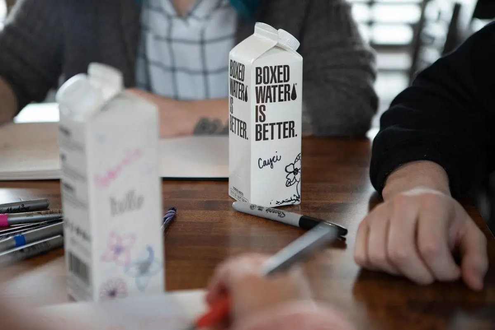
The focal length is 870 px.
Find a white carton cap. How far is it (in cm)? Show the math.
Location: (78, 98)
Endpoints: (62, 85), (97, 110)
Apparent size = sqrt((97 - 62)^2 + (110 - 85)^2) = 43 px
Actual size ≈ 3.6 cm
Distance from the camera = focal length * actual size / apparent size = 870 * 3.6 / 43 = 72.8 cm
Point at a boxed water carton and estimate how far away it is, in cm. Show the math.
Location: (110, 187)
Endpoints: (100, 65), (118, 296)
Apparent size = sqrt((118 - 100)^2 + (296 - 65)^2) = 232 px
Actual size ≈ 20.3 cm
Distance from the camera = focal length * actual size / apparent size = 870 * 20.3 / 232 = 76.1 cm
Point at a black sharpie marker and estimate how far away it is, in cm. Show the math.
Location: (284, 216)
Endpoints: (232, 204), (346, 231)
Apparent size = sqrt((346 - 232)^2 + (231 - 204)^2) = 117 px
Actual size ≈ 13.8 cm
Distance from the camera = focal length * actual size / apparent size = 870 * 13.8 / 117 = 102.6 cm
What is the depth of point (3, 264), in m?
0.912
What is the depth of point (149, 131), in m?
0.753
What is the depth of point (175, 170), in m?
1.221
